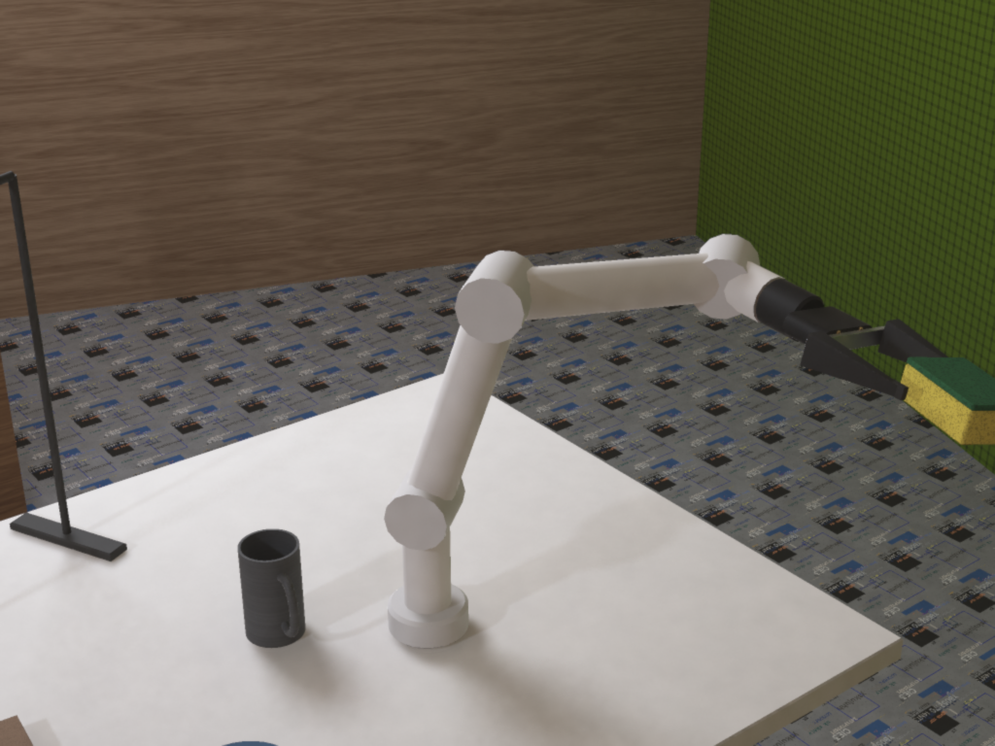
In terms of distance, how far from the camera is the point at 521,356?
14.593ft

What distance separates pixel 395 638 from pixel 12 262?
3.407 metres

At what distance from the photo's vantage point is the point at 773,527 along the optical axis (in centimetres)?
357.8

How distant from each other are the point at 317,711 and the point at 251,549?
0.670ft

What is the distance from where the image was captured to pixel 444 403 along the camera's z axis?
148.4 centimetres

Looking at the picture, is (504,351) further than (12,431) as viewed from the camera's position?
No

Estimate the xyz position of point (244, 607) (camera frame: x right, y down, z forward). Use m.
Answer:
(-0.277, 0.257, 1.603)

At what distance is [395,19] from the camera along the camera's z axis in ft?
15.392

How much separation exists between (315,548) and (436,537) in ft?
0.965

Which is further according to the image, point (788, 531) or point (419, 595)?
point (788, 531)

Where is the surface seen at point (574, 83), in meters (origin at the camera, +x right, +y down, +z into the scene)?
(0.262, -0.986, 4.975)

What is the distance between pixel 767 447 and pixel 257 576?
2.570 m

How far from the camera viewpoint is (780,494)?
3.718 metres

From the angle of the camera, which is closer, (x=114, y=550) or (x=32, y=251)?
(x=114, y=550)

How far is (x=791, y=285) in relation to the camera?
1497mm

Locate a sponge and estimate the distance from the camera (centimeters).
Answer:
(953, 397), 131.5 centimeters

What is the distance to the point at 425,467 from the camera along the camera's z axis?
4.992 feet

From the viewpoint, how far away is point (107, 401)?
4.187m
